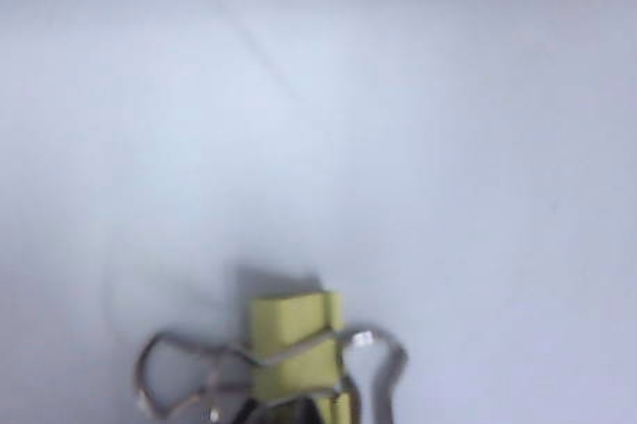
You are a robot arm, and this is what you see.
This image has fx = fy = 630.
(1) Along the approach axis, how far is the yellow binder clip seen at <296, 335> ahead of the jaws? No need to be exact.
Solution: approx. 15 mm
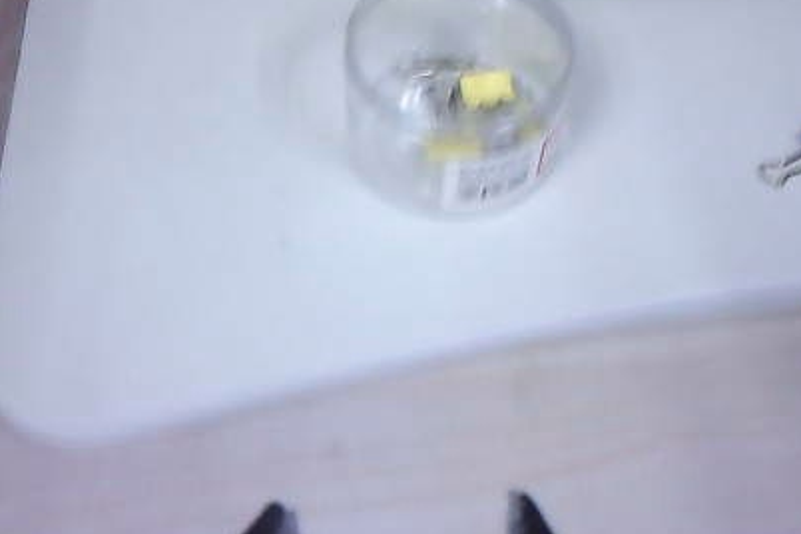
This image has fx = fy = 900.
(2) Along the approach axis, how far is the white board seen at <240, 319> ahead of the jaws? No need to be exact.
Solution: approx. 222 mm
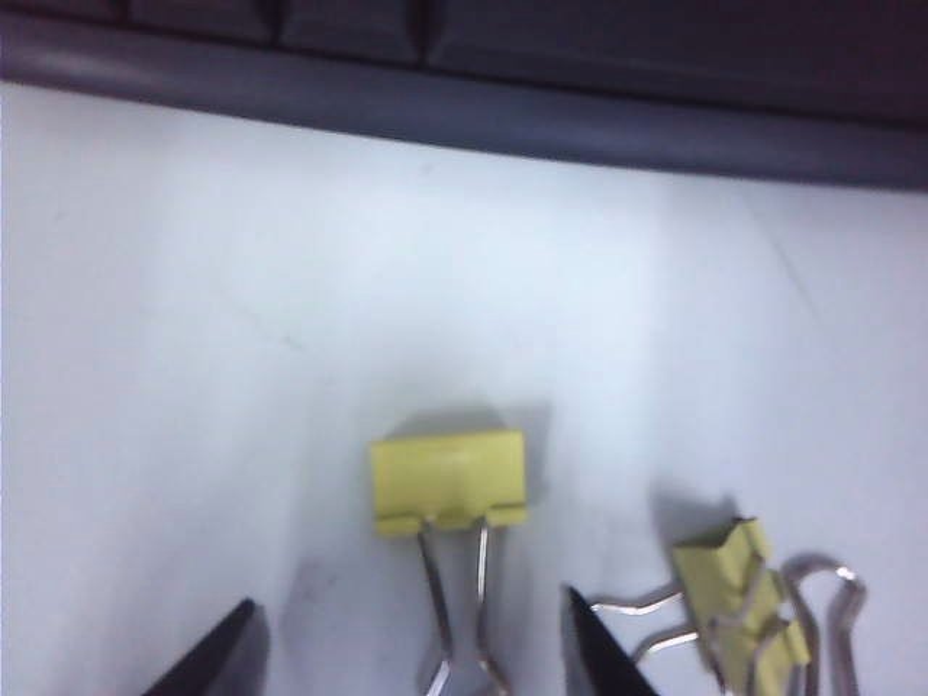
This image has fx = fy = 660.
(3) Along the approach axis, how far is the yellow clip seen at <448, 482> ahead of the jaws? No need to be exact.
Solution: approx. 17 mm
